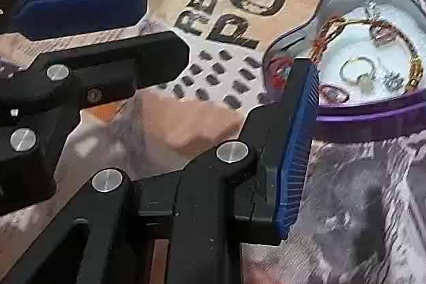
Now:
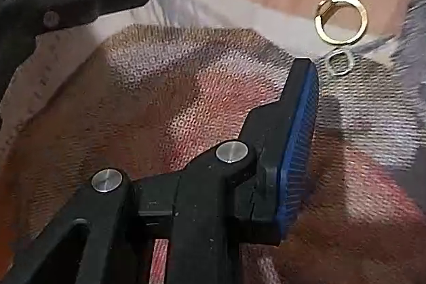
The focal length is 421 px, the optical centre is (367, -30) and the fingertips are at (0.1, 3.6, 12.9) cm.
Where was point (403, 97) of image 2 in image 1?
[301, 241]
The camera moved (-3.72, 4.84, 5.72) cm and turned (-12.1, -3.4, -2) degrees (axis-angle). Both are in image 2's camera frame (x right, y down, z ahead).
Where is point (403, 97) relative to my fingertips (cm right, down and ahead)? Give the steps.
In image 1: (301, 241)
Lens distortion: too large to triangulate
Depth by eye ≈ 13.9 cm
Right of the camera ≈ 1.2 cm
Down from the camera ≈ 4.4 cm
Offset = (right, down, depth) - fingertips = (1.2, 4.4, 13.9) - (0.1, 3.6, 12.9) = (1.1, 0.8, 1.0) cm
If I closed now, would that point be between the fingertips? maybe
